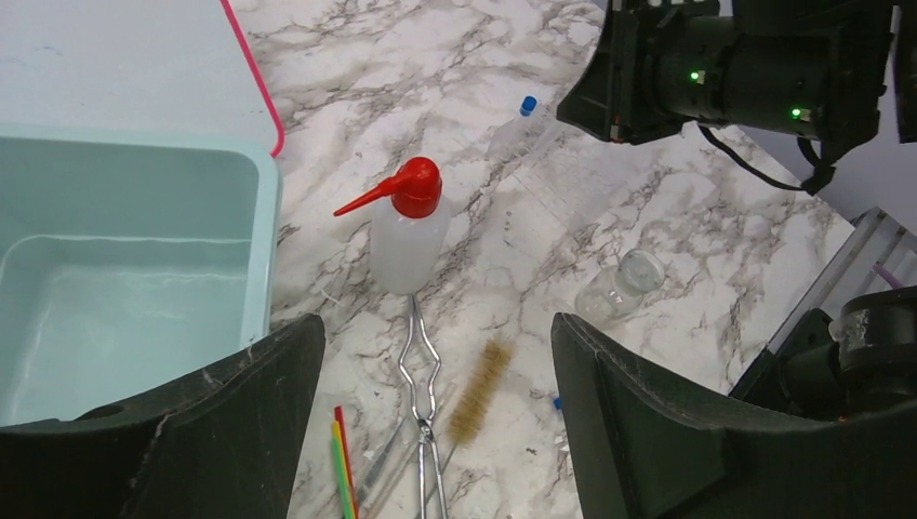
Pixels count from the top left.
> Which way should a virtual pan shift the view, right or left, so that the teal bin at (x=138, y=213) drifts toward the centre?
Left
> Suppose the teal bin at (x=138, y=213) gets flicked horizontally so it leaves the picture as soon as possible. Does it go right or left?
Left
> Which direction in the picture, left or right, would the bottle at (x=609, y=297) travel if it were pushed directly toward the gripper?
Left
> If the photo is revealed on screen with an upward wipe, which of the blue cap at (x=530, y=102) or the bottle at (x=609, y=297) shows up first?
The bottle
